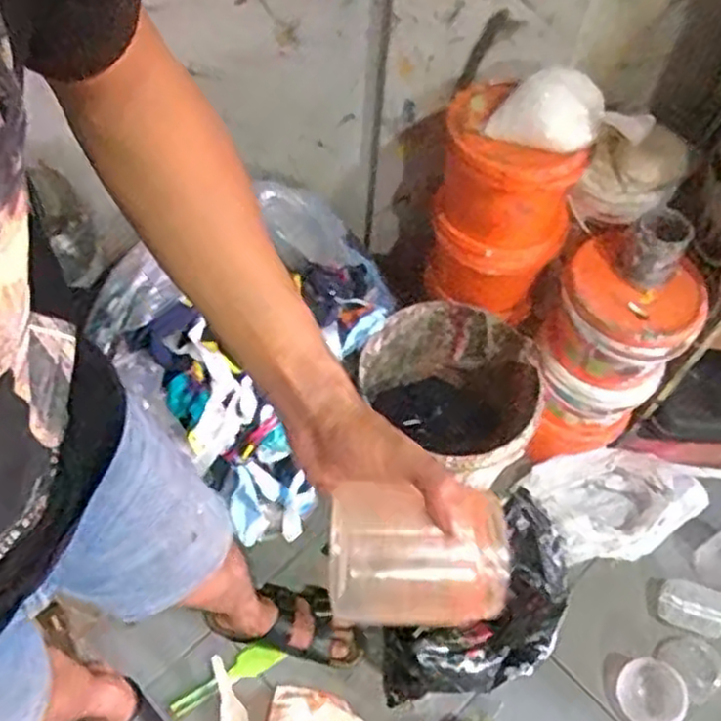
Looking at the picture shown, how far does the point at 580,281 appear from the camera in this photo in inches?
45.22

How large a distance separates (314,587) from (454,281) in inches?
23.85

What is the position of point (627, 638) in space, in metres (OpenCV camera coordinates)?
(0.481, 0.501, 1.326)

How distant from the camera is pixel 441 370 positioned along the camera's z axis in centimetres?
146.1

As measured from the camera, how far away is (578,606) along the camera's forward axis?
4.500ft

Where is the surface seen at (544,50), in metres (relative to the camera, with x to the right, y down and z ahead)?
(0.293, -0.493, 1.170)

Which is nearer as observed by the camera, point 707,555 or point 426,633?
point 426,633

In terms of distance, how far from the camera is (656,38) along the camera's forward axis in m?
1.156

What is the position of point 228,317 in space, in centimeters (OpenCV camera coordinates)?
(-8.6, -2.8, 47.7)

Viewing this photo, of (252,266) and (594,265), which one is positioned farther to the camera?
(594,265)

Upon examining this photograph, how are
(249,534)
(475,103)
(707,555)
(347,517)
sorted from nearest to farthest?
1. (347,517)
2. (475,103)
3. (249,534)
4. (707,555)

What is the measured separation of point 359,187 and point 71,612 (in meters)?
0.997

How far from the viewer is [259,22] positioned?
1.178 m

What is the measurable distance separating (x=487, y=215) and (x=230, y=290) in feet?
2.329

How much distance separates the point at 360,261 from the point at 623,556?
0.742 m

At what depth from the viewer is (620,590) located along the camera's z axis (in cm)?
137.7

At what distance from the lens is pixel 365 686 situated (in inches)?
50.73

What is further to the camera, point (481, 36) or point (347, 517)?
point (481, 36)

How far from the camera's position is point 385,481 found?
0.447 m

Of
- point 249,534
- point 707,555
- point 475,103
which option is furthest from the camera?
point 707,555

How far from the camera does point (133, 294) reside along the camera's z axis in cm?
116.0

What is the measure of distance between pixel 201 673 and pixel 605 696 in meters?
0.715

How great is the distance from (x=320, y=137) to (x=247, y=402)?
0.559 metres
